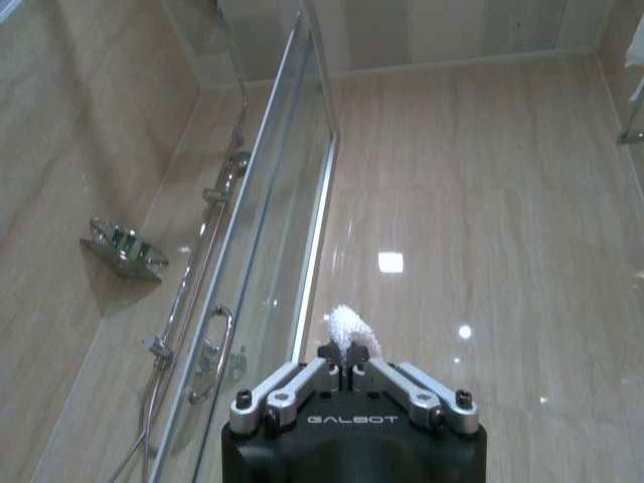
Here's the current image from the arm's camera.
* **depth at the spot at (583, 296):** 99.2 centimetres.
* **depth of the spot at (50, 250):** 112.7 centimetres.
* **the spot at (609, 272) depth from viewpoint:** 100.6 centimetres.
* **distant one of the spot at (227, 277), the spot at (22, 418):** The spot at (22, 418).
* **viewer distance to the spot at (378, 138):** 142.8 centimetres.
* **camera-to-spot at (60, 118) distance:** 115.3 centimetres.
